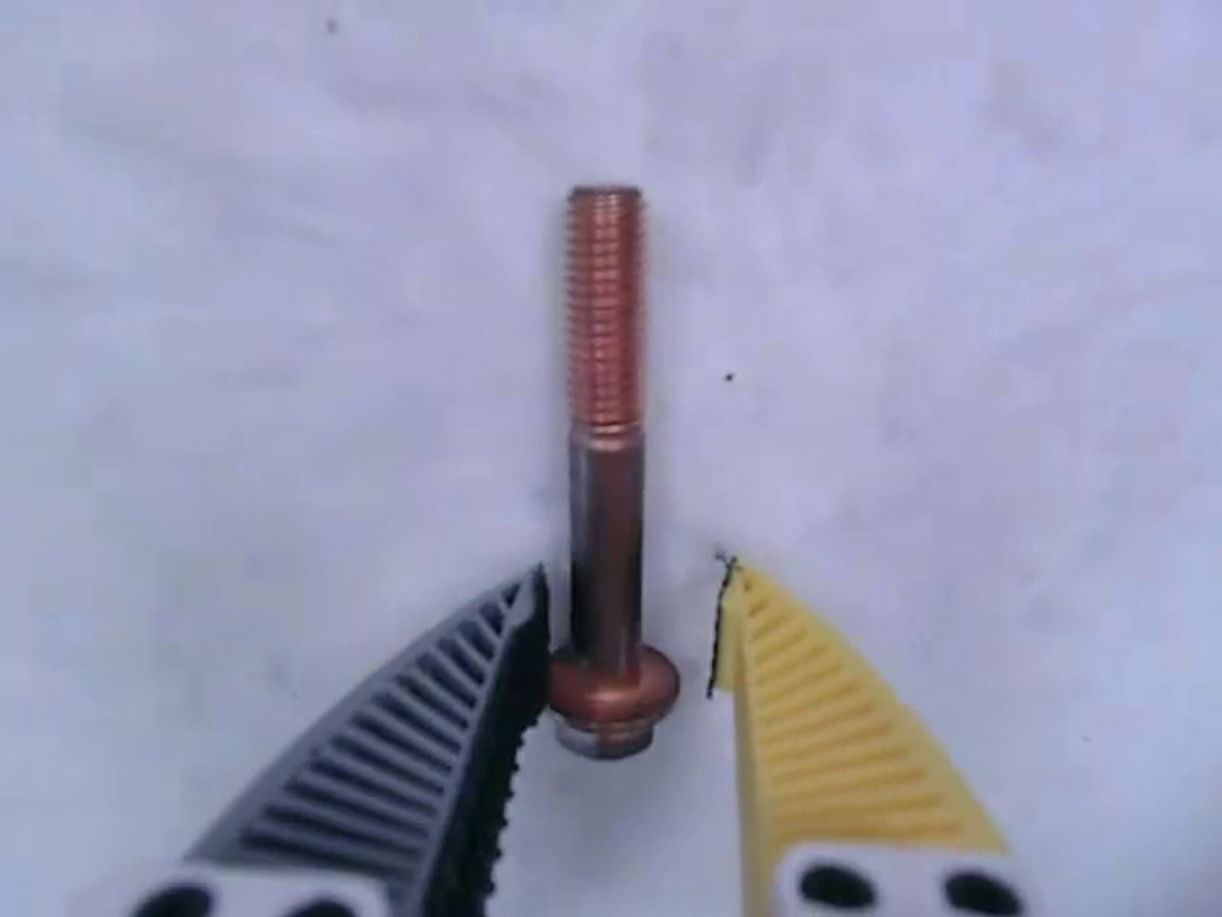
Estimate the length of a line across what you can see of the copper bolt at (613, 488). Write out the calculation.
Actual span ≈ 7.9 cm
Edge pixels: (613, 186), (613, 759)
Apparent span = 759 - 186 = 573 px
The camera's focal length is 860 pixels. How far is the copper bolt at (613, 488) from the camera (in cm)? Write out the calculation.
Depth = focal length × actual span / apparent span = 860 × 7.9 / 573 = 11.9 cm
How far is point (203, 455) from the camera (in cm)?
12.5
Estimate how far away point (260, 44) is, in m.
0.106
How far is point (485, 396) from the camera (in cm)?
12.5
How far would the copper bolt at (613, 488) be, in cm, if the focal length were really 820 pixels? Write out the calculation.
Depth = focal length × actual span / apparent span = 820 × 7.9 / 573 = 11.3 cm
